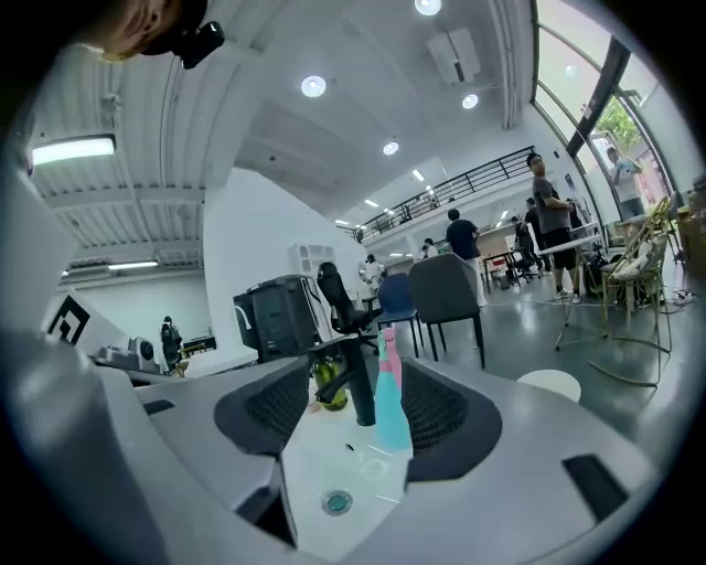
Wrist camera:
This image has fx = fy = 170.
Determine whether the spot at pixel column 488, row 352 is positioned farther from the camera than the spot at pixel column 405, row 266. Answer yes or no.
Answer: No
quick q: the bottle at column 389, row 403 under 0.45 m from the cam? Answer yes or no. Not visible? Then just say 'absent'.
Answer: Yes
